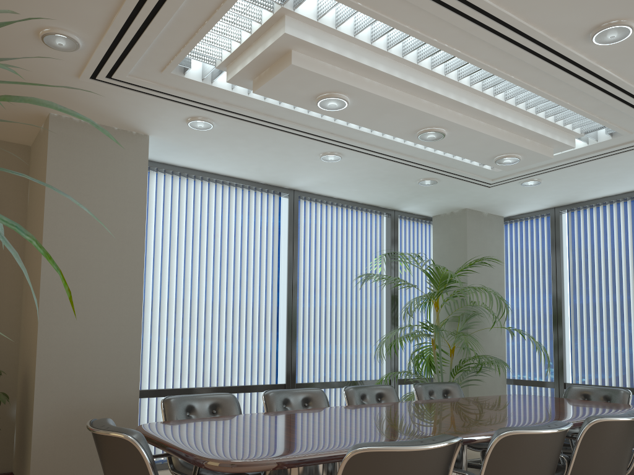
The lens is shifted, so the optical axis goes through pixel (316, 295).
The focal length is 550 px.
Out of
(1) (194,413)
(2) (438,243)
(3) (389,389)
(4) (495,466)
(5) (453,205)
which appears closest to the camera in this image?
(4) (495,466)

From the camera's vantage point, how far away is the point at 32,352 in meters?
4.30

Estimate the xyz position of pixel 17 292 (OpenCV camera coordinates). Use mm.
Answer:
(-2701, -24, 4916)

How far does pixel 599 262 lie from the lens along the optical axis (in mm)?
6741

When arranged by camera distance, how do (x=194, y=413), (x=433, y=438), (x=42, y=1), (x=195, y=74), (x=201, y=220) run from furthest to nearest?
(x=201, y=220) → (x=194, y=413) → (x=195, y=74) → (x=42, y=1) → (x=433, y=438)

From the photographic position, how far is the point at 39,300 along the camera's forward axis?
165 inches

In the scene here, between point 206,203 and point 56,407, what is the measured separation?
263 centimetres

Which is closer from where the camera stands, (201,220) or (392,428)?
(392,428)

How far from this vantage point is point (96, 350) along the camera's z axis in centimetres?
440

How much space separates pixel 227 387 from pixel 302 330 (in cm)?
122

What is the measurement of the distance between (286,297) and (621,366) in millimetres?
3995

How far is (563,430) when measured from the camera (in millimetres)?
2765

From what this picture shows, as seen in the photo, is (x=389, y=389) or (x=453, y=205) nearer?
(x=389, y=389)

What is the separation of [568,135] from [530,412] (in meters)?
2.34

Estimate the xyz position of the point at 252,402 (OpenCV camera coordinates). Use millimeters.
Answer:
(-708, 1182, 6036)

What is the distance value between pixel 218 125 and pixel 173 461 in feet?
8.74

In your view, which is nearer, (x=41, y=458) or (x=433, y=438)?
(x=433, y=438)

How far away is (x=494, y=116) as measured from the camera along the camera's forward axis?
4.03 metres

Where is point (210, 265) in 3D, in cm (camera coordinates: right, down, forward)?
(-114, -33, 585)

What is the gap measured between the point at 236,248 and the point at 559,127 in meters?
3.38

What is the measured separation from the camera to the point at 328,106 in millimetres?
3610

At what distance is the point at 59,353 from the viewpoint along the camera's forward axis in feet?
13.9

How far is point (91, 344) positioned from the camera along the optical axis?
14.4 ft
